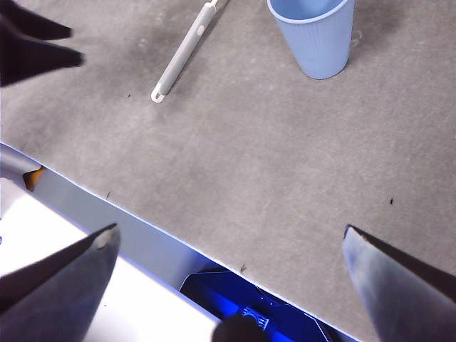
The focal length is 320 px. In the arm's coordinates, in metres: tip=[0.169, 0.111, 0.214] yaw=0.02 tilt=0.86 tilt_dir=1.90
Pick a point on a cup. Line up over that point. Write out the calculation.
Cup: at (315, 26)
Spot straight below the gripper: (301, 284)
Gap right in the image ≈ 0.044 m
Gap up in the image ≈ 0.209 m
Image right, in the arm's axes = (cos(yaw), sin(yaw)) = (cos(0.02), sin(0.02)) = (1.000, 0.020)
Image up, in the arm's axes = (-sin(yaw), cos(yaw)) = (-0.020, 1.000)
Move = gap right × image right + gap up × image up = 0.044 × (1.000, 0.020) + 0.209 × (-0.020, 1.000) = (0.040, 0.210) m
Target = tip + move = (0.169, 0.111) + (0.040, 0.210) = (0.209, 0.321) m
Length of the move = √(0.040² + 0.210²) = 0.214 m
Already lined up (within 0.02 m)? 0.214 ≥ 0.02, so no
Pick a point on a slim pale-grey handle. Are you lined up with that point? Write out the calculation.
Slim pale-grey handle: at (204, 17)
Spot straight below the gripper: (301, 284)
Gap right in the image ≈ -0.105 m
Gap up in the image ≈ 0.361 m
Image right, in the arm's axes = (cos(yaw), sin(yaw)) = (cos(0.02), sin(0.02)) = (1.000, 0.020)
Image up, in the arm's axes = (-sin(yaw), cos(yaw)) = (-0.020, 1.000)
Move = gap right × image right + gap up × image up = -0.105 × (1.000, 0.020) + 0.361 × (-0.020, 1.000) = (-0.112, 0.359) m
Target = tip + move = (0.169, 0.111) + (-0.112, 0.359) = (0.057, 0.470) m
Length of the move = √((-0.112)² + 0.359²) = 0.376 m
Lined up (within 0.02 m)? 0.376 ≥ 0.02, so no
